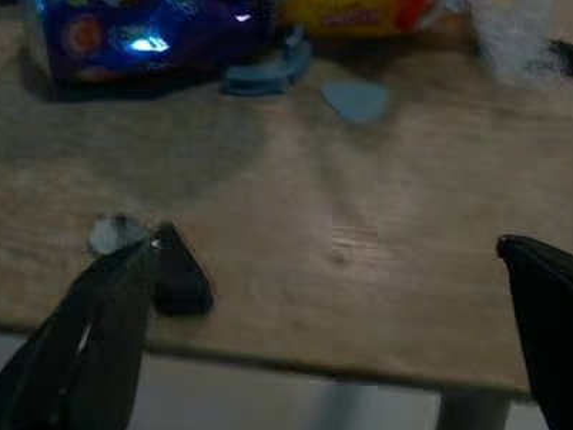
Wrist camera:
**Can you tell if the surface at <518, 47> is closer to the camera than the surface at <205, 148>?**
nope

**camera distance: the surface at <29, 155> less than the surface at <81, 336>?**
nope

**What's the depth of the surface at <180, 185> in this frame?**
~20.6 centimeters

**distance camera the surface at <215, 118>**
~23.3 centimeters

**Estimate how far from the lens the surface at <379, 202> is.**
~20.8 centimeters

